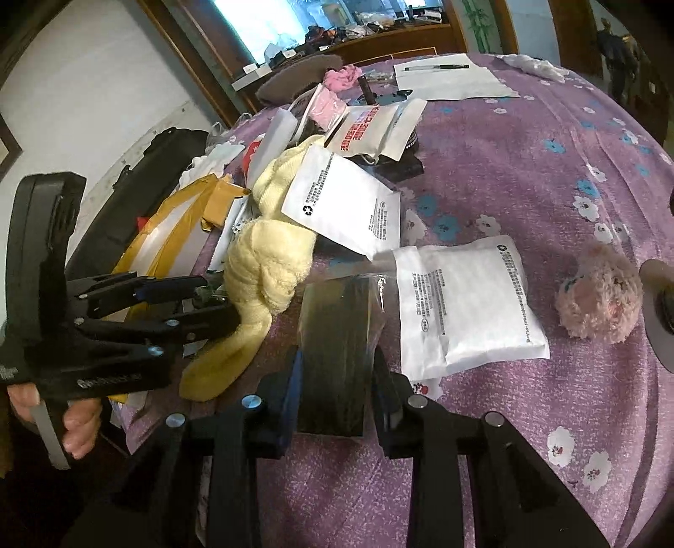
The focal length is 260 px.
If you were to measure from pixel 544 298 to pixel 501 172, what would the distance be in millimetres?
114

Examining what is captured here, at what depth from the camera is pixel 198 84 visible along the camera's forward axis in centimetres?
110.8

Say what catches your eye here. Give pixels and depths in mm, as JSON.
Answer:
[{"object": "purple table", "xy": [527, 177], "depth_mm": 148}, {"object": "white pouch", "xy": [468, 312], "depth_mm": 109}, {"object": "dark packet", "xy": [337, 354], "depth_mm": 111}]

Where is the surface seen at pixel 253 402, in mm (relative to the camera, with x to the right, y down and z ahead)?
(-26, 37, 74)

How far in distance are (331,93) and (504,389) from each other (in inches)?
9.61

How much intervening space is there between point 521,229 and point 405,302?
93 mm

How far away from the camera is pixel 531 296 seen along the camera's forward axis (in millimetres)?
108

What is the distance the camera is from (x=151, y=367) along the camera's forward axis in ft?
0.29

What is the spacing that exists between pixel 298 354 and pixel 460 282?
86 millimetres

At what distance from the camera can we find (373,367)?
0.10 meters

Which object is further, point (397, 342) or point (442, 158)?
point (442, 158)

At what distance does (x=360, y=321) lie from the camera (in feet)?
0.38

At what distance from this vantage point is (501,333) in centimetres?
9.8

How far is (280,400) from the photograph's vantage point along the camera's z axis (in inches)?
3.11

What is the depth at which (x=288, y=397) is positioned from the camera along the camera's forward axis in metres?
0.08

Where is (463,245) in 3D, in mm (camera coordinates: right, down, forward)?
(77, -23, 140)

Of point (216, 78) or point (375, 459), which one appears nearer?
point (375, 459)

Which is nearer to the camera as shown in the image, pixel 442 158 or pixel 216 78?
pixel 442 158
